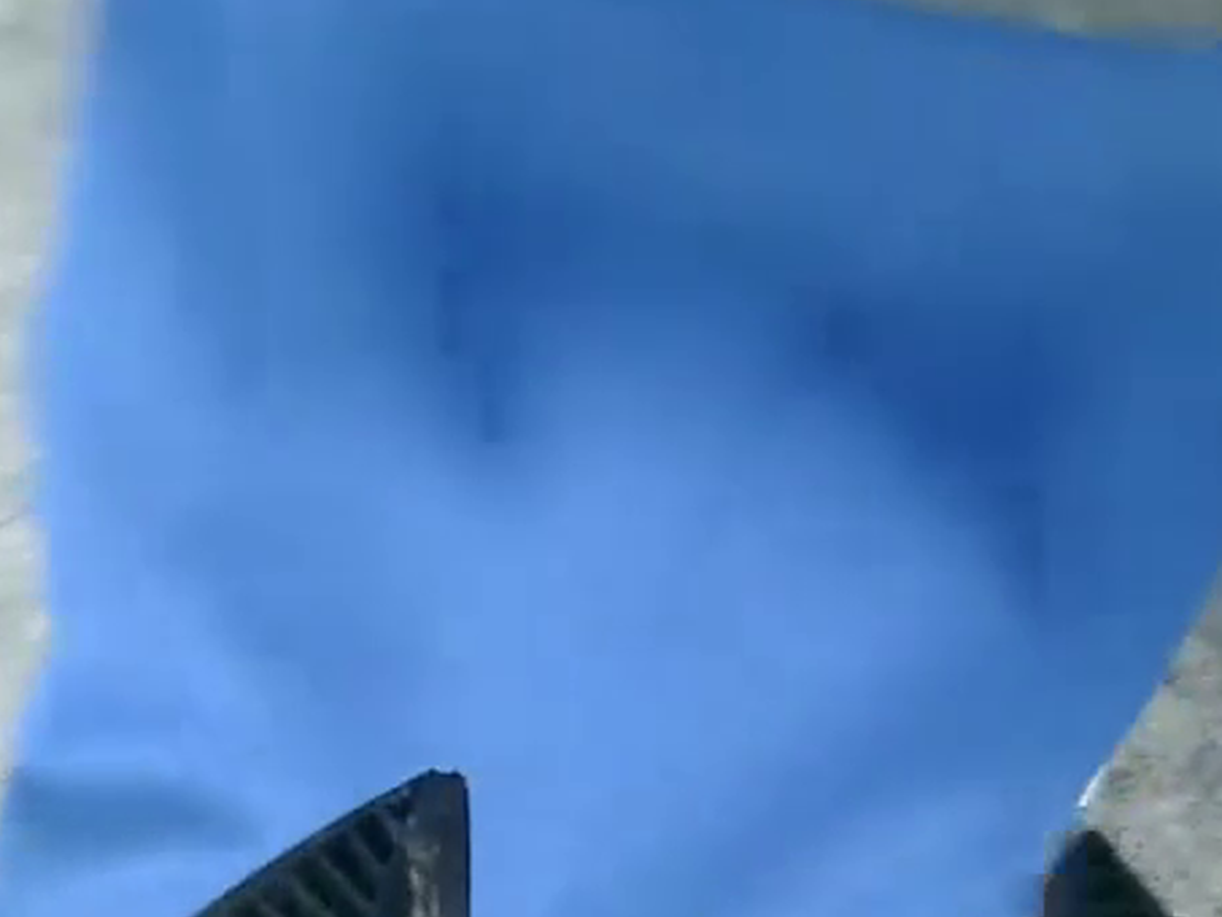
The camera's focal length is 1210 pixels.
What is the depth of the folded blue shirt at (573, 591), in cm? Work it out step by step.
Real size ≈ 16.7 cm
Endpoints: (41, 516), (1160, 674)
Apparent size = √((1160 − 41)² + (674 − 516)²) = 1130 px
Distance = focal length × real size / apparent size = 1210 × 16.7 / 1130 = 17.9 cm
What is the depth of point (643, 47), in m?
0.157
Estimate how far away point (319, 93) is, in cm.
16.5
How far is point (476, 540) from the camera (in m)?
0.180
